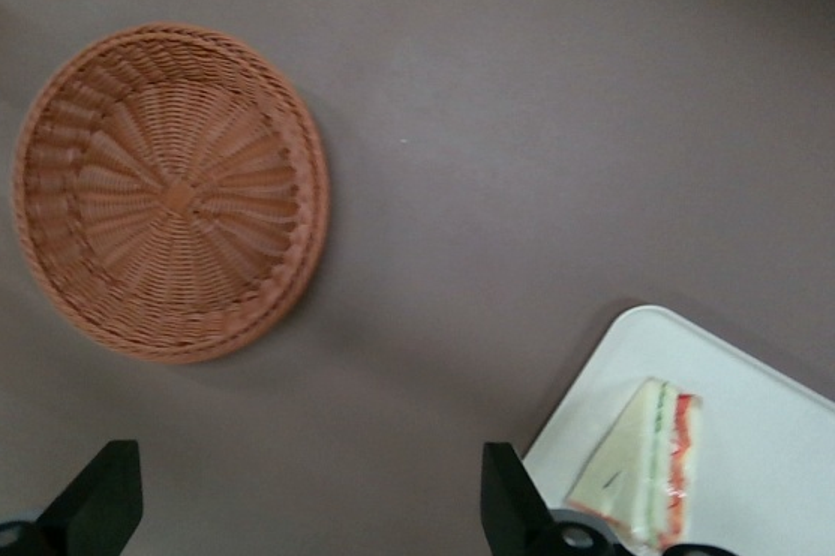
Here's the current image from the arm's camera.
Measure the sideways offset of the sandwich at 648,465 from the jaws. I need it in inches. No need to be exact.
9 inches to the right or so.

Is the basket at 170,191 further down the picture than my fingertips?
No.

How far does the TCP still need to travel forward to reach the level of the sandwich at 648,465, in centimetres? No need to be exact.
About 27 centimetres.

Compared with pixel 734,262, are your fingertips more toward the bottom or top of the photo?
The fingertips are closer to the bottom edge than pixel 734,262.

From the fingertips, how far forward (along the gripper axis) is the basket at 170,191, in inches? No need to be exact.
About 16 inches, forward only.

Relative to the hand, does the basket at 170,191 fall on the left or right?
For the basket at 170,191, it's left.

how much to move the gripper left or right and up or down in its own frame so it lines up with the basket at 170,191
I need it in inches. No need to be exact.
It's 6 inches to the left and 2 inches up.

